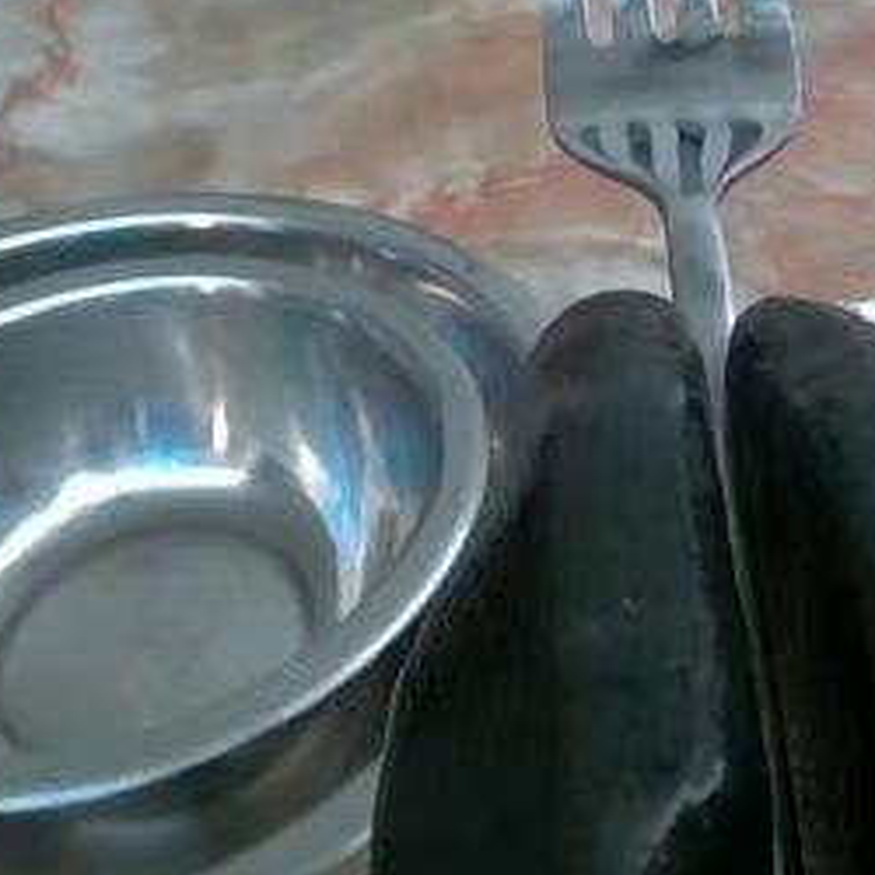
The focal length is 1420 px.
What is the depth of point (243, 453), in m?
0.26
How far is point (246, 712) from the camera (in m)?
0.18
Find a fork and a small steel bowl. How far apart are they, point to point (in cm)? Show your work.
Fork: pixel (677, 113), depth ≈ 13.2 cm
Small steel bowl: pixel (124, 509), depth ≈ 26.3 cm
Offset in the image plane ≈ 11.1 cm
Depth offset = 26.3 − 13.2 = 13.1 cm
Straight-line distance = √(offset in the image plane² + depth offset²) = √(11.1² + 13.1²) = 17.2 cm
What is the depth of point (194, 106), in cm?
44.2
